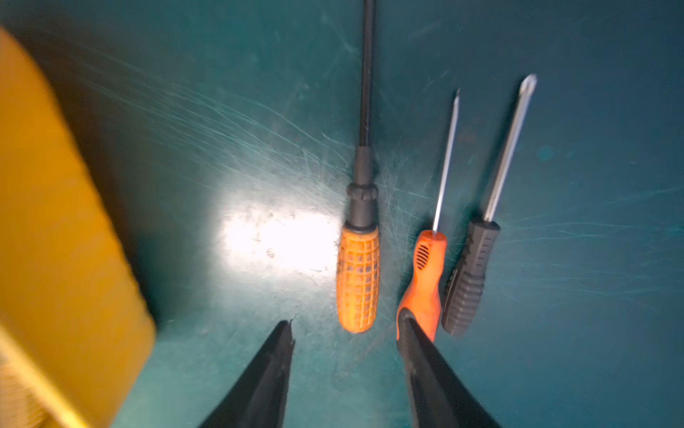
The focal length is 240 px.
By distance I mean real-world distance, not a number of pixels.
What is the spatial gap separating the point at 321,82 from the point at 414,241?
4.00 inches

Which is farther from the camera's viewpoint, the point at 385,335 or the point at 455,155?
the point at 385,335

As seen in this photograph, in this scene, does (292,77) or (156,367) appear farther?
(156,367)

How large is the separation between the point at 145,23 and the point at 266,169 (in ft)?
0.273

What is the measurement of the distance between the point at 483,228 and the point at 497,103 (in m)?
0.061

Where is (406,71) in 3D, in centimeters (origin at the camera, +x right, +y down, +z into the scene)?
(3.3, -6.3, 11.9)

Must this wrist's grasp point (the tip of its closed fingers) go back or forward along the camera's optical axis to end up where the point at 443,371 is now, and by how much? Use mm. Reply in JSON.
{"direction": "back", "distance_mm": 26}

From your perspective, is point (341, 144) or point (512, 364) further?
point (512, 364)

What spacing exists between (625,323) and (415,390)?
7.76 inches

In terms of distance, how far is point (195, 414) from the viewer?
0.215 metres

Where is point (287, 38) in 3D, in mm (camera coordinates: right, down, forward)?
(-26, -76, 116)

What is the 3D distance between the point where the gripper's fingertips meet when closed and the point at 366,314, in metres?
0.049

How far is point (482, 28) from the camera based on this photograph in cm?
11.3

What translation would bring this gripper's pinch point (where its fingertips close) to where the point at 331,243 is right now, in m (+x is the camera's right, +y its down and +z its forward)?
(-0.007, -0.029, 0.057)

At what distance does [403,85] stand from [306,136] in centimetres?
5.5

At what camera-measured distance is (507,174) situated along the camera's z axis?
0.446 ft

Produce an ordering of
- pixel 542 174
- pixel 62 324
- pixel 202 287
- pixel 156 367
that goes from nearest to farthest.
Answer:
pixel 62 324 → pixel 542 174 → pixel 202 287 → pixel 156 367

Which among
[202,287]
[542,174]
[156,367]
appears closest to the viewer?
[542,174]

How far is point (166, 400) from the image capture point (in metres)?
0.209

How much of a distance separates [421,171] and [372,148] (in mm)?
32

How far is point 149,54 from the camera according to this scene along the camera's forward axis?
4.67 inches

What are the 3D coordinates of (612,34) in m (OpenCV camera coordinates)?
(0.128, -0.075, 0.113)

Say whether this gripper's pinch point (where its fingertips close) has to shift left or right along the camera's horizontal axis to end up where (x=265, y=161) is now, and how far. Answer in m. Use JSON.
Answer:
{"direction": "left", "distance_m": 0.043}

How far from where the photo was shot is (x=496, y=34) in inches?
4.47

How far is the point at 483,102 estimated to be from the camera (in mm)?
123

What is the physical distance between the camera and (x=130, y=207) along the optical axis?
14.5 centimetres

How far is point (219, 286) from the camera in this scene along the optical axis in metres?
0.166
